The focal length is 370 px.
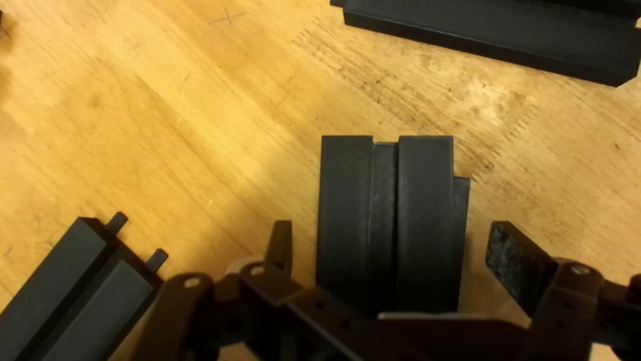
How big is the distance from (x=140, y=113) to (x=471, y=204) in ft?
0.646

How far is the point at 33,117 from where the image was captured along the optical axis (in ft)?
0.758

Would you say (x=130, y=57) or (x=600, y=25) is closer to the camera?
(x=600, y=25)

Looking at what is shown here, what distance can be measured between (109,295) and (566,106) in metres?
0.260

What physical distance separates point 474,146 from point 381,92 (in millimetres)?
57

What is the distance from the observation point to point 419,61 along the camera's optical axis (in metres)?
0.203

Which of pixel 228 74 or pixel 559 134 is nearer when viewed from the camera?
pixel 559 134

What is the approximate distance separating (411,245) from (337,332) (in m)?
0.097

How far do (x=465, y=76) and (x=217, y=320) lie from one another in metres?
0.171

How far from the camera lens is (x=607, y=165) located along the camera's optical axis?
7.23 inches

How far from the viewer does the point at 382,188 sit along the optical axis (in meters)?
0.178

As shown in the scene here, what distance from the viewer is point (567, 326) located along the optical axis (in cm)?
8.4

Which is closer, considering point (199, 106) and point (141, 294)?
point (141, 294)

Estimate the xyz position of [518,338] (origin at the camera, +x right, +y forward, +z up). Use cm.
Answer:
(4.7, 8.8, -3.7)

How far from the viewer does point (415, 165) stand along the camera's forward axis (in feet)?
0.575

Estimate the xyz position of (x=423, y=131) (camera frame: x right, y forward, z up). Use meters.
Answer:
(0.055, 0.198, 0.028)

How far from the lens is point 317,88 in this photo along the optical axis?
0.208 m

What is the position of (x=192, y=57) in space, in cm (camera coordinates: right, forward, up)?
(-7.8, 22.1, 7.5)

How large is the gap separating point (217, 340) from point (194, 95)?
15.2 centimetres

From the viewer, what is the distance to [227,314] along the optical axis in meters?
0.111

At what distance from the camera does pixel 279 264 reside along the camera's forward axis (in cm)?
12.5
